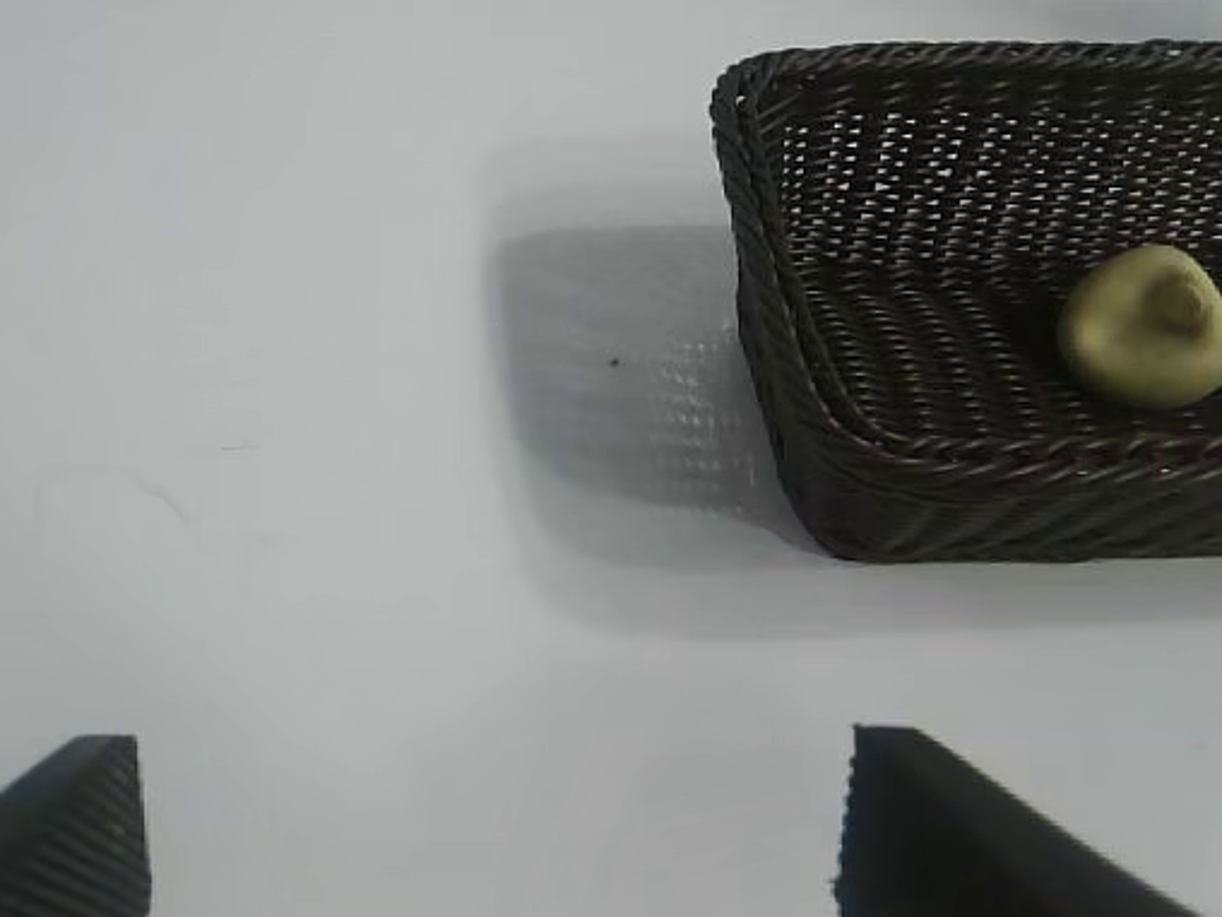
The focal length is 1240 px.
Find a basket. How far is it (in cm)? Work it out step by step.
Pixel: (927, 193)
Opposite edges: (986, 44), (986, 559)
Apparent size = 559 - 44 = 515 px
Physical size ~ 18.5 cm
Depth = focal length * physical size / apparent size = 1240 * 18.5 / 515 = 44.5 cm
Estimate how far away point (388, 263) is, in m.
0.522
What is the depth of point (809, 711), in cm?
40.2
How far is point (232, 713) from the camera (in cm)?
39.0
